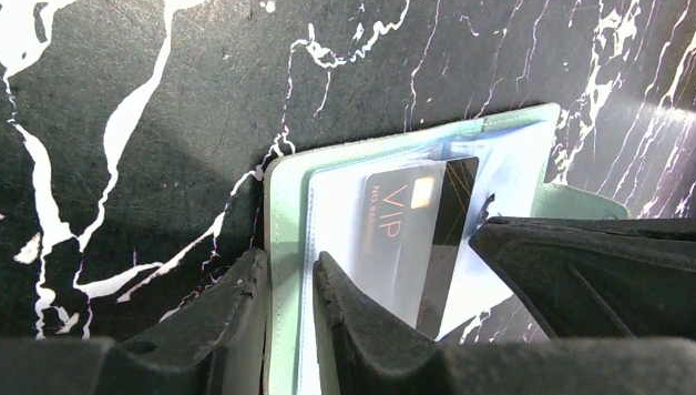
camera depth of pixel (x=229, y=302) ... 9.7 centimeters
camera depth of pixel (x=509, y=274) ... 19.7 centimeters
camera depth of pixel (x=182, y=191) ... 12.3 centimeters
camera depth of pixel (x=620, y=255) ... 16.8 centimeters
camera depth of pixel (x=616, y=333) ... 17.5 centimeters
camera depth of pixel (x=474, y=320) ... 26.4 centimeters
